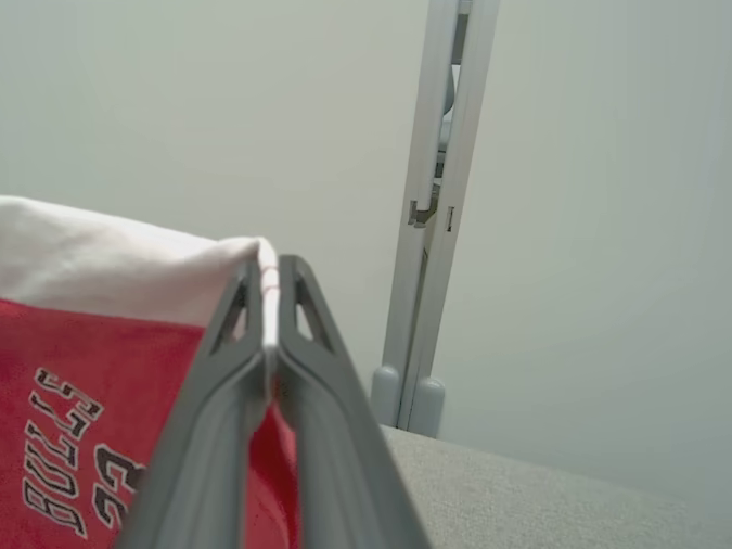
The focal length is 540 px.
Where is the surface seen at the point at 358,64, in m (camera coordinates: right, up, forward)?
(-0.008, 0.279, 0.707)

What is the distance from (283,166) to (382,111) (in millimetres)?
162

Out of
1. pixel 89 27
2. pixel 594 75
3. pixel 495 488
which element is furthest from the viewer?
pixel 89 27

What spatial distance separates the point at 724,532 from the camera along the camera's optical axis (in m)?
0.456

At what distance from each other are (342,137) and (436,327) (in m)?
0.301

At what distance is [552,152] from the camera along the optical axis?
69.6 centimetres

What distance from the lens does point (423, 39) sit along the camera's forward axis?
68.5cm

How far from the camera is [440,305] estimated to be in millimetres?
795

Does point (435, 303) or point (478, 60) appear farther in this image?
point (435, 303)

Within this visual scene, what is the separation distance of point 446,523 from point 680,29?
568 mm

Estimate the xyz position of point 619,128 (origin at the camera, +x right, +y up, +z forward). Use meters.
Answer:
(0.288, 0.170, 0.673)

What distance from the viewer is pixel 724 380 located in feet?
2.454

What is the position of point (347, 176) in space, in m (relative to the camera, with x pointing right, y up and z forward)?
(-0.026, 0.138, 0.762)

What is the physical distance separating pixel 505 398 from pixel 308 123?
1.561 feet

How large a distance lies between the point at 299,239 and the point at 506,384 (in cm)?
35.3

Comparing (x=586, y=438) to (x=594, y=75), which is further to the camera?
(x=586, y=438)

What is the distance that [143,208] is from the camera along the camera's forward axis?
82.9 cm

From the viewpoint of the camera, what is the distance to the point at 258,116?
2.476 feet

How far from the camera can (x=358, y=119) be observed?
73.2 cm

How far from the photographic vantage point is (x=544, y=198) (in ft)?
2.351

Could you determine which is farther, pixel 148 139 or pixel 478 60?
pixel 148 139

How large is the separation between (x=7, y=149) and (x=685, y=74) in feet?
3.343

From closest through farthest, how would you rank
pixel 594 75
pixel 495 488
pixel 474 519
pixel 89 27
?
1. pixel 474 519
2. pixel 495 488
3. pixel 594 75
4. pixel 89 27
